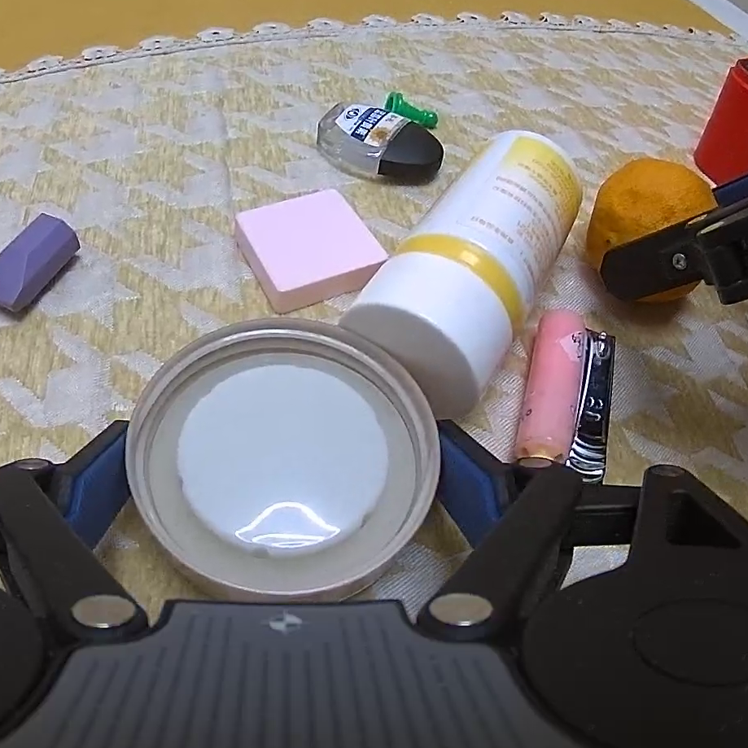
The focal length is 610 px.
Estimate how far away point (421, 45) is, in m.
0.342
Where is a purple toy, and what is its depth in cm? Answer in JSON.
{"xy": [46, 245], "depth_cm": 20.4}
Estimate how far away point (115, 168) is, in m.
0.255
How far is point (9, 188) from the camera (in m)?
0.247
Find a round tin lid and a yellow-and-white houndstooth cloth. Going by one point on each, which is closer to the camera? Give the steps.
Round tin lid: pixel (282, 447), depth ≈ 13.7 cm
Yellow-and-white houndstooth cloth: pixel (146, 146), depth ≈ 26.6 cm
Comparison: 13.7 < 26.6
Answer: round tin lid
